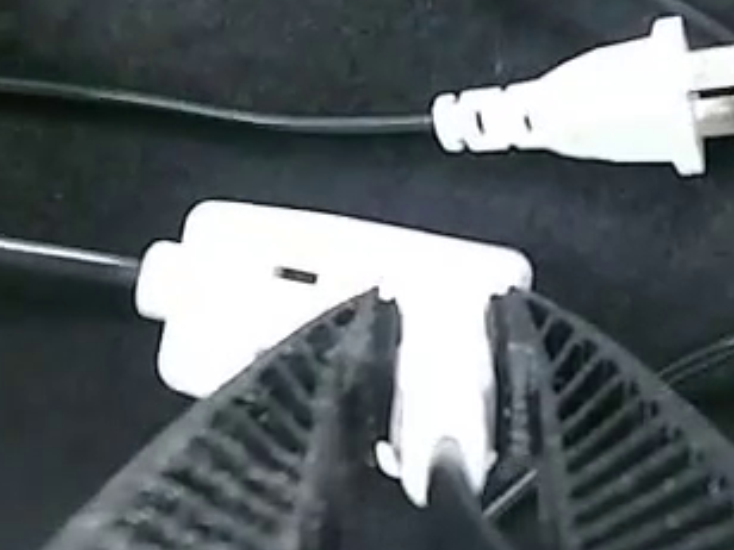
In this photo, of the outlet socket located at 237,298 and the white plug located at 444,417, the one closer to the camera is the white plug.
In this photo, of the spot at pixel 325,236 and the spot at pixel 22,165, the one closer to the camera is the spot at pixel 325,236.
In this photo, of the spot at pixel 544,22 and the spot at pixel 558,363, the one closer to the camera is the spot at pixel 558,363.
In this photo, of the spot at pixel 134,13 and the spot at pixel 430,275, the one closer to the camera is the spot at pixel 430,275.
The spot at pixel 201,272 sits 162 mm from the camera.
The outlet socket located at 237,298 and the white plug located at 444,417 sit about 46 mm from each other.
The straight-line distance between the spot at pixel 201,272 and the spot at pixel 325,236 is 19 mm.
